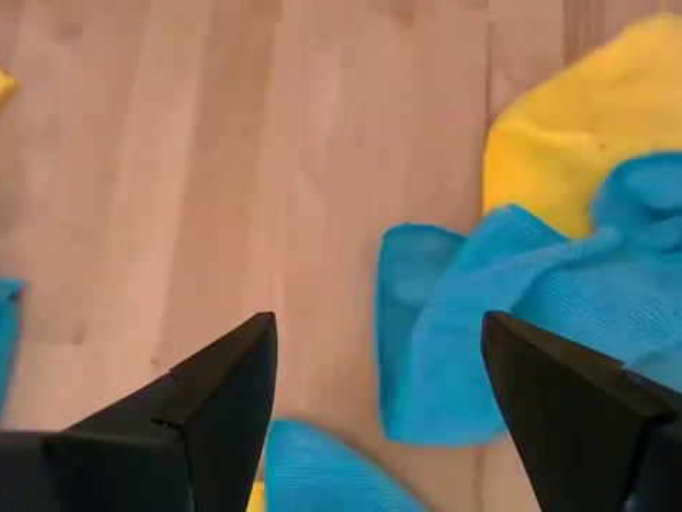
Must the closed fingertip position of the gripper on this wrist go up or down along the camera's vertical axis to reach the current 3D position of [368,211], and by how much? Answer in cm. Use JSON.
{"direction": "up", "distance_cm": 4.7}

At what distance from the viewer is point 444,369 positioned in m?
0.232

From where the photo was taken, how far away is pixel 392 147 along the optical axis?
0.288 meters

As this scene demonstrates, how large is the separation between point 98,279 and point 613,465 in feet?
0.950

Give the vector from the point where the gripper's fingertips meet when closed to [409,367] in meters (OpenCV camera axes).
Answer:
(0.026, 0.037, 0.126)

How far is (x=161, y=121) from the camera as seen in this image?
304mm

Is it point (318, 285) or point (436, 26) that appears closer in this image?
point (318, 285)

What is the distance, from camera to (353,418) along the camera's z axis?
0.255m

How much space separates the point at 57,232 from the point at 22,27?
0.530 ft

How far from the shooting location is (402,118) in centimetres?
29.2

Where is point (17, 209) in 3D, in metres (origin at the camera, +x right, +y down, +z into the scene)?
(-0.212, -0.030, 0.297)

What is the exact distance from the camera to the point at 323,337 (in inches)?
10.48

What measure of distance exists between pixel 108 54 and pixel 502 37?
26.7cm

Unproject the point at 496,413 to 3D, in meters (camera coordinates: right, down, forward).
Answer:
(0.077, 0.078, 0.227)

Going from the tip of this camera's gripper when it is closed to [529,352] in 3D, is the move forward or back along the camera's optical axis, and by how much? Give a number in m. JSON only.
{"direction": "back", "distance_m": 0.025}

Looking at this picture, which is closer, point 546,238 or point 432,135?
point 546,238

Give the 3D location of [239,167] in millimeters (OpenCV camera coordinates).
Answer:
(-65, -56, 293)

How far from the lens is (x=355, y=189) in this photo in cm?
28.4

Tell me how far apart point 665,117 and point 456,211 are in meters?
0.137

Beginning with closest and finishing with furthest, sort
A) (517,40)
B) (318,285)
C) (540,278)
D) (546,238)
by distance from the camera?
(540,278)
(546,238)
(318,285)
(517,40)

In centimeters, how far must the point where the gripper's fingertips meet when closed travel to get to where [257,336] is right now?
3.2

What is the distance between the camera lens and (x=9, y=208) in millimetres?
297

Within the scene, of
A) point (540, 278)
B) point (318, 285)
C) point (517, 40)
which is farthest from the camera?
point (517, 40)

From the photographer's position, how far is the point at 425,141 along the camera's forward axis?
0.944 feet

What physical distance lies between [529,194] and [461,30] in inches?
4.83

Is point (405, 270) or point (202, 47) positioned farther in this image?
point (202, 47)

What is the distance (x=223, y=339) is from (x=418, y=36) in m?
0.278
